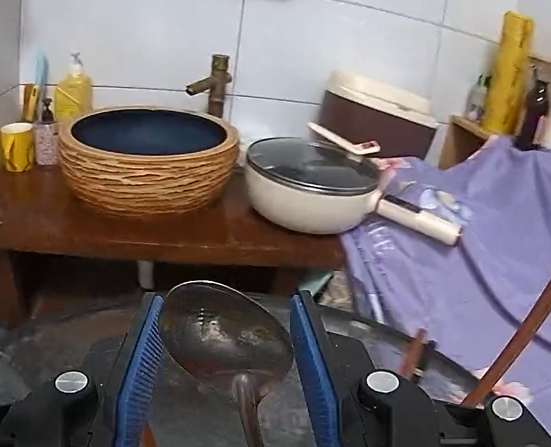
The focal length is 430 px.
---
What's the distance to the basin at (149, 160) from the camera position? 27.4 inches
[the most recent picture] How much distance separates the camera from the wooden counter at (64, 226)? 28.8 inches
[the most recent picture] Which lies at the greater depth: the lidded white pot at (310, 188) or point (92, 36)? Point (92, 36)
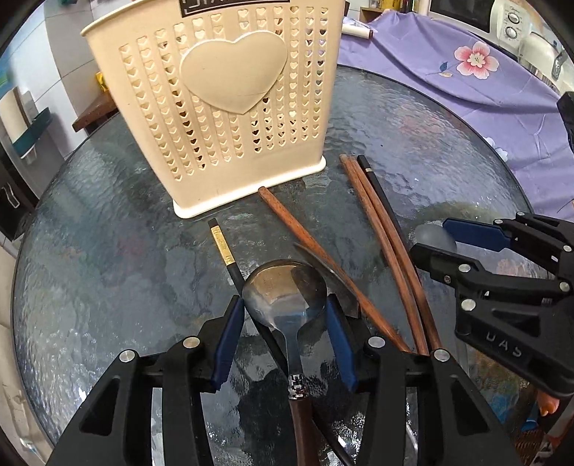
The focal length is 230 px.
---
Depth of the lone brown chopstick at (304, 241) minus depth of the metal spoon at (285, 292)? 1.3 inches
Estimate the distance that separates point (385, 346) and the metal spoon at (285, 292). 2.3 inches
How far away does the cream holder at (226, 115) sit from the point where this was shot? 4.5 inches
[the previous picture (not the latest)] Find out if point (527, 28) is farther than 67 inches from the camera No
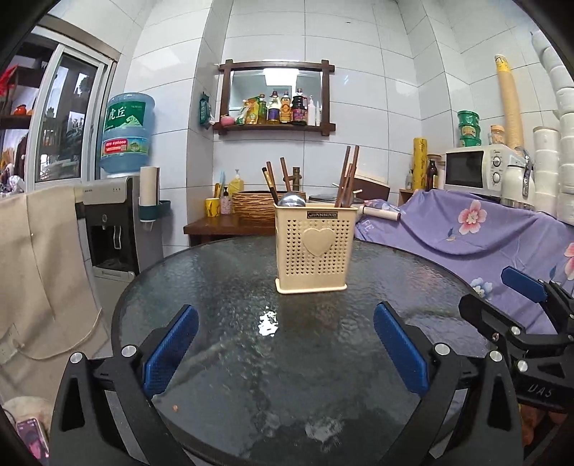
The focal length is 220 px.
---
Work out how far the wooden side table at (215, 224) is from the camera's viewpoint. 40.1 inches
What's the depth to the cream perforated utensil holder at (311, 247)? 14.6 inches
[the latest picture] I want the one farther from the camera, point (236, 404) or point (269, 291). Point (269, 291)
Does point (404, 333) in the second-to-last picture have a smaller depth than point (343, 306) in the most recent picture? Yes
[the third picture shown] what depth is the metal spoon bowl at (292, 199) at 14.2 inches
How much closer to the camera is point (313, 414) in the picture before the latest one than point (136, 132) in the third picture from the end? 34.5 inches
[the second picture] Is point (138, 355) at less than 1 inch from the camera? No
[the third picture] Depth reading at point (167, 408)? 5.6 inches
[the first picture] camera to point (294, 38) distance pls 41.4 inches
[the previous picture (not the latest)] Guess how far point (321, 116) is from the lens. 5.6 inches
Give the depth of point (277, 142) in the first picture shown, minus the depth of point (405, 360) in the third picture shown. 33.7 inches
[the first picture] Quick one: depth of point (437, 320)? 30.6 inches
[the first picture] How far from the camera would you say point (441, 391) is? 20.5 inches
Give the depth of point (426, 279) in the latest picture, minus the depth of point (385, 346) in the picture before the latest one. 14.7 inches
